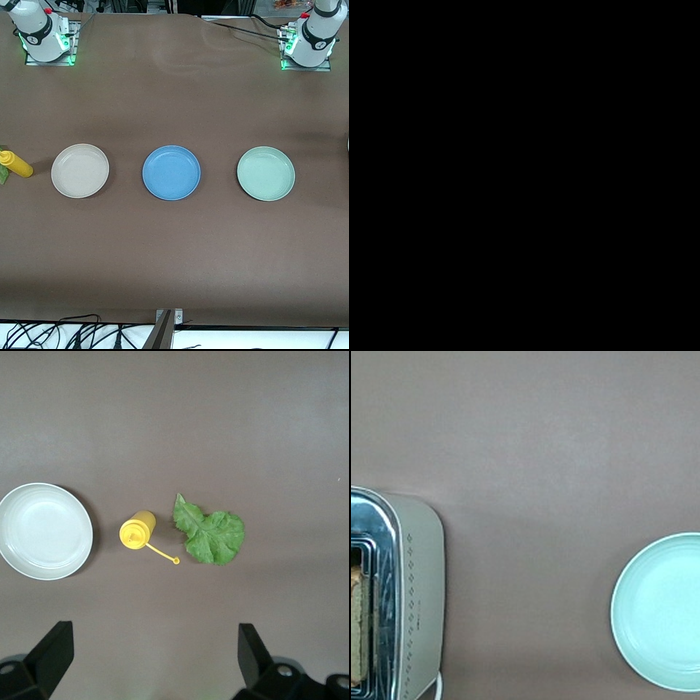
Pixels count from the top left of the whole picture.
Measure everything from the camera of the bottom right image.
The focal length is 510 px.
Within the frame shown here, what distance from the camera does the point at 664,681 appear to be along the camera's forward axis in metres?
0.612

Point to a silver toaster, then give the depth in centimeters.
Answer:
(417, 609), 52.9 centimeters

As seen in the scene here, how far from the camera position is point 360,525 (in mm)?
479

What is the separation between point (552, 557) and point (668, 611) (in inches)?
6.34

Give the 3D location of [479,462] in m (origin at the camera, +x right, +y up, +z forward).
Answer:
(-0.056, 0.077, 0.652)

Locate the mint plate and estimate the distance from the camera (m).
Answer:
[690, 611], 0.619 m

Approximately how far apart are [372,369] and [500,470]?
203 millimetres

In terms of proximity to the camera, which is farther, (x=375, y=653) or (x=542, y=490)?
(x=542, y=490)

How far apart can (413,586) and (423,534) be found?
68mm

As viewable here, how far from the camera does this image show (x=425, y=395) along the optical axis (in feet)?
2.162

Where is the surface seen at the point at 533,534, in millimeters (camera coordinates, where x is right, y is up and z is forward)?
(11, -12, 645)

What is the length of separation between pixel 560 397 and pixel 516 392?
0.182 ft

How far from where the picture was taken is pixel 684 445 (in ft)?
2.057

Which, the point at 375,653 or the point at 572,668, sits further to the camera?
the point at 572,668

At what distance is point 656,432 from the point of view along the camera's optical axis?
2.069ft

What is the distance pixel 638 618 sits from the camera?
2.048 feet

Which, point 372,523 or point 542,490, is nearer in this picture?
point 372,523

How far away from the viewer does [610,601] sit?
0.635 meters

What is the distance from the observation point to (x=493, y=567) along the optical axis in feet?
2.129
